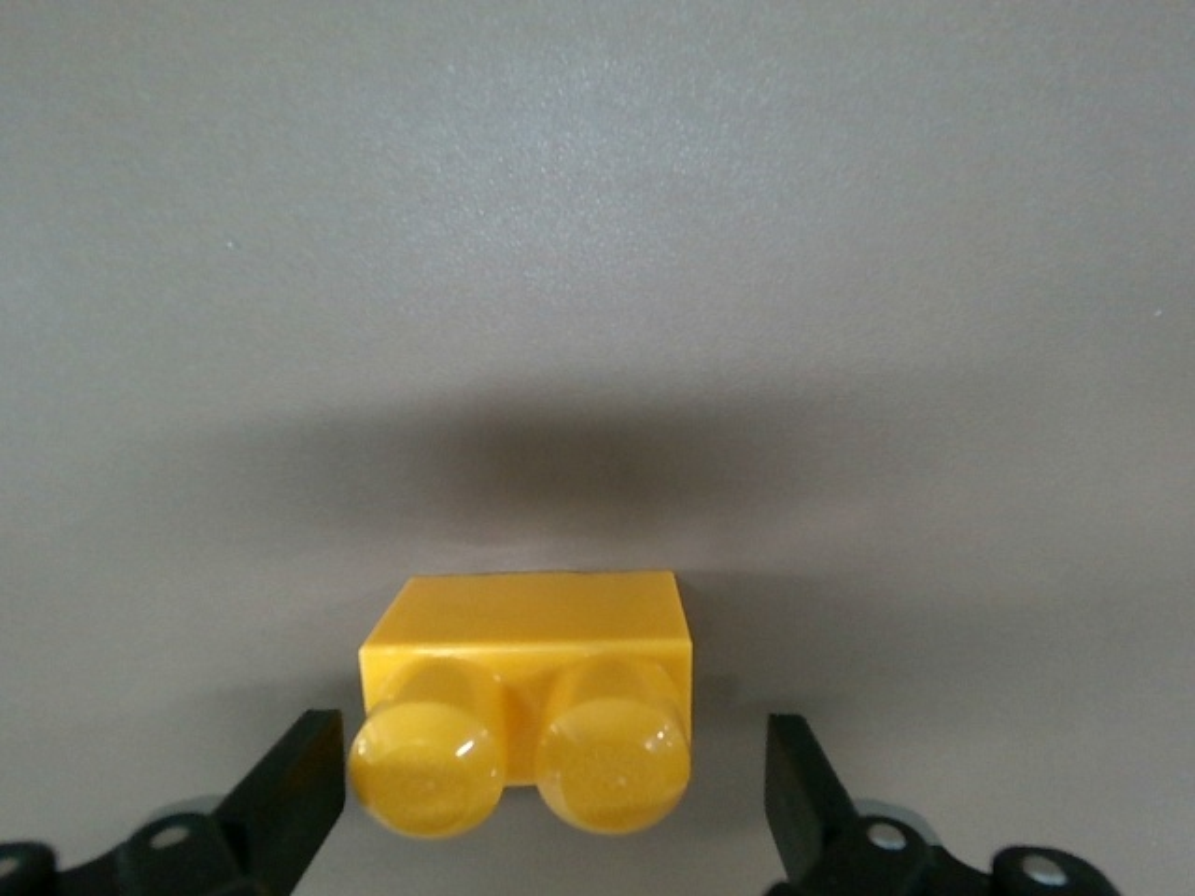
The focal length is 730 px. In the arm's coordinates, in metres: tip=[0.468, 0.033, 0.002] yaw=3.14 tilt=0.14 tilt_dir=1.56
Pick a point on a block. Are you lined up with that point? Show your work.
Block: at (523, 702)
Where the gripper would land: (560, 704)
Gap right in the picture ≈ -0.004 m
Gap up in the picture ≈ 0.019 m
Picture right, in the arm's axes = (cos(yaw), sin(yaw)) = (cos(3.14), sin(3.14)) = (-1.000, 0.002)
Picture up, in the arm's axes = (-sin(yaw), cos(yaw)) = (-0.002, -1.000)
Move = gap right * picture right + gap up * picture up = -0.004 * (-1.000, 0.002) + 0.019 * (-0.002, -1.000) = (0.004, -0.019) m
Target = tip + move = (0.468, 0.033) + (0.004, -0.019) = (0.472, 0.014) m
Distance to move = sqrt(0.004^2 + (-0.019)^2) = 0.019 m
Lined up (within 0.02 m)? 0.019 < 0.02, so yes
